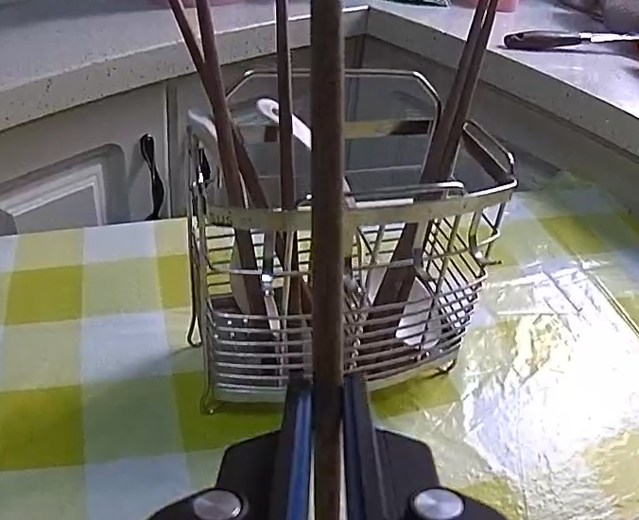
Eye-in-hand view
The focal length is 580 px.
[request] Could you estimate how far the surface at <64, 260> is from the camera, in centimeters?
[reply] 41.9 cm
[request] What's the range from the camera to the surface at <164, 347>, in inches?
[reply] 14.4 in
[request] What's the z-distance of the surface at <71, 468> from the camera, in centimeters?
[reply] 28.8 cm
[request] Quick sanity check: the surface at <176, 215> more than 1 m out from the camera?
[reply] no
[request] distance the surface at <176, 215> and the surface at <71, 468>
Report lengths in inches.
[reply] 17.7 in
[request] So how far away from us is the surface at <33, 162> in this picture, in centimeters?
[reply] 52.8 cm
